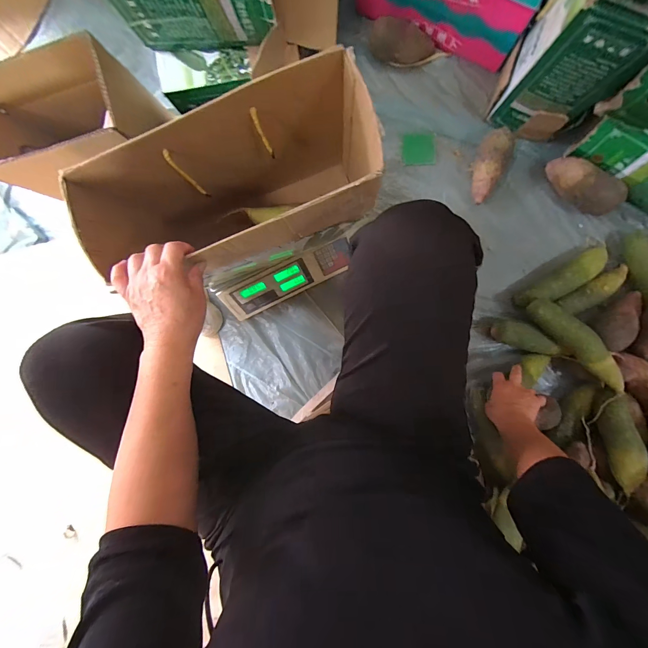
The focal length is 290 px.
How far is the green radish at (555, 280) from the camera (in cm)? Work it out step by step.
Opposite edges: (517, 306), (606, 247)
True size ≈ 23.0 cm
Size in pixels = √((606 − 517)² + (306 − 247)²) = 107 px
Distance from the camera = focal length × true size ÷ size in pixels = 290 × 23.0 ÷ 107 = 62.3 cm
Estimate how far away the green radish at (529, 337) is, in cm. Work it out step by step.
Opposite edges: (490, 327), (560, 349)
True size ≈ 16.2 cm
Size in pixels = √((560 − 490)² + (349 − 327)²) = 73 px
Distance from the camera = focal length × true size ÷ size in pixels = 290 × 16.2 ÷ 73 = 64.4 cm
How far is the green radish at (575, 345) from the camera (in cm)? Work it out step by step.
Opposite edges: (529, 304), (624, 387)
True size ≈ 24.9 cm
Size in pixels = √((624 − 529)² + (387 − 304)²) = 126 px
Distance from the camera = focal length × true size ÷ size in pixels = 290 × 24.9 ÷ 126 = 57.3 cm
